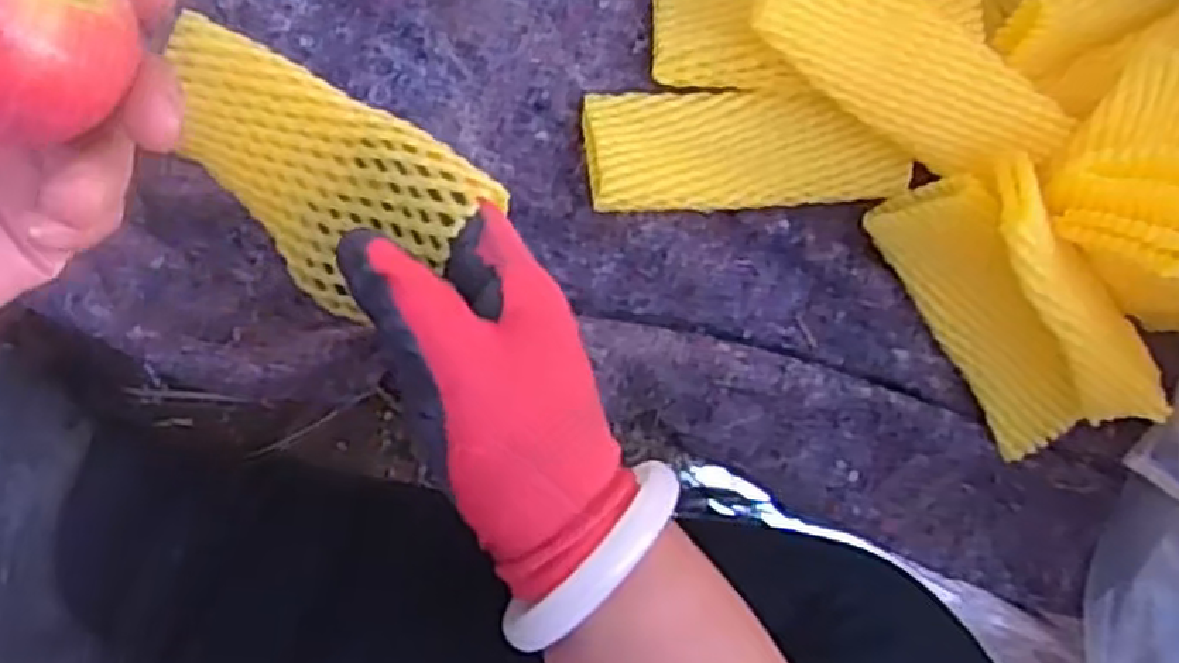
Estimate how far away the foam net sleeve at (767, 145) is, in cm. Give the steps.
Edge pixels: (585, 166), (911, 159)
Real size ≈ 15.7 cm
Size in the image = sqrt((911 - 585)^2 + (166 - 159)^2) = 326 px
Focal length ≈ 1070 px
Distance = focal length * real size / size in the image = 1070 * 15.7 / 326 = 51.5 cm
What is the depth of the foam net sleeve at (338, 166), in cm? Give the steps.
Edge pixels: (167, 53), (449, 257)
Real size ≈ 13.9 cm
Size in the image = sqrt((449 - 167)^2 + (257 - 53)^2) = 348 px
Distance = focal length * real size / size in the image = 1070 * 13.9 / 348 = 42.7 cm
